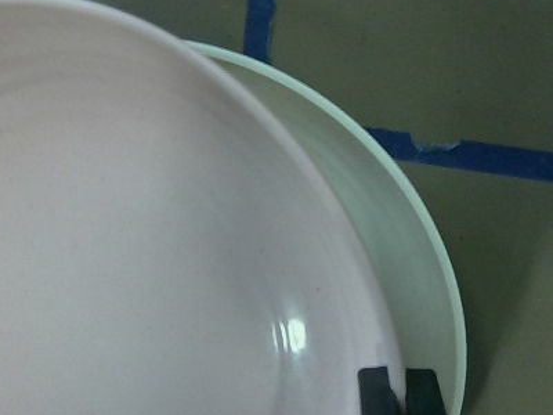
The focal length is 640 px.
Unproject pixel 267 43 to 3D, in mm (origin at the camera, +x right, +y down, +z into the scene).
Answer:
(-3, -54, 212)

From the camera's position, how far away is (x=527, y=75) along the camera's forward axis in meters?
0.196

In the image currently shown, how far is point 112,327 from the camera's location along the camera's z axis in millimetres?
224

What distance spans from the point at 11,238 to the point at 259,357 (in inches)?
3.58

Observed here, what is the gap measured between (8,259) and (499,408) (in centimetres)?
17.7

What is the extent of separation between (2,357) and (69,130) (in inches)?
3.39

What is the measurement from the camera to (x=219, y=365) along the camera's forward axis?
21.8cm

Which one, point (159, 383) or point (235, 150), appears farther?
point (159, 383)

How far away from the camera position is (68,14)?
0.599 ft

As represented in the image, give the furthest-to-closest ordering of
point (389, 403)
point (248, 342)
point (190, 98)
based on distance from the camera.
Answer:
point (248, 342), point (190, 98), point (389, 403)

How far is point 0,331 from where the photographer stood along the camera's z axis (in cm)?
23.4

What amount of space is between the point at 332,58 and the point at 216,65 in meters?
0.044

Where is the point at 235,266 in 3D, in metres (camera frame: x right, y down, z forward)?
(-0.013, 0.019, 0.209)

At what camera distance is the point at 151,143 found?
0.204 meters

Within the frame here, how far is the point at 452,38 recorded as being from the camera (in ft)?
0.651

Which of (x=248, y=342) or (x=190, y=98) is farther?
(x=248, y=342)

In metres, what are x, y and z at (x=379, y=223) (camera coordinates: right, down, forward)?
(0.034, 0.005, 0.209)

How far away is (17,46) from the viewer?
19.3 centimetres

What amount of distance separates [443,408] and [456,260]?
0.088 metres

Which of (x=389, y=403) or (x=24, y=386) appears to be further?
(x=24, y=386)

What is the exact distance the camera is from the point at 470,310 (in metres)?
0.219

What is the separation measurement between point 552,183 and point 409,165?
47 millimetres

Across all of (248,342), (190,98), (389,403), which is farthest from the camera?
(248,342)
